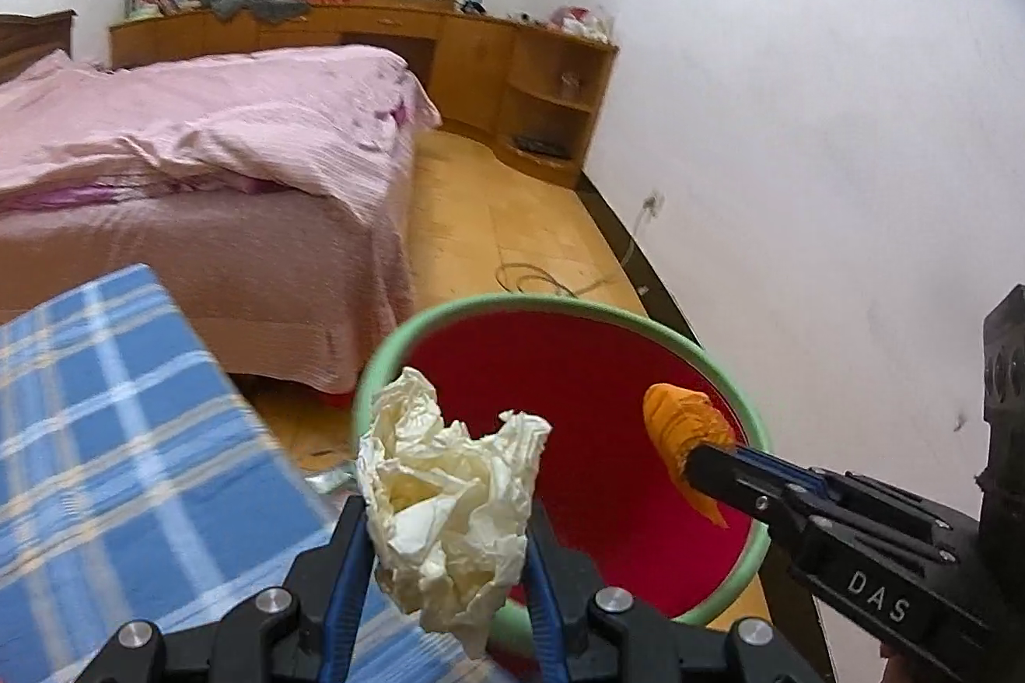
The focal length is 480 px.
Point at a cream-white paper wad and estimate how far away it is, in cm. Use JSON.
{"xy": [449, 500], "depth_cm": 10.2}
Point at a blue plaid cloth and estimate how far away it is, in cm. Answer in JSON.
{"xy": [112, 483], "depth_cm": 19.8}
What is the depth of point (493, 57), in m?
2.239
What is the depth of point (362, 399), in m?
0.233
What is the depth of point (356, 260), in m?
0.723
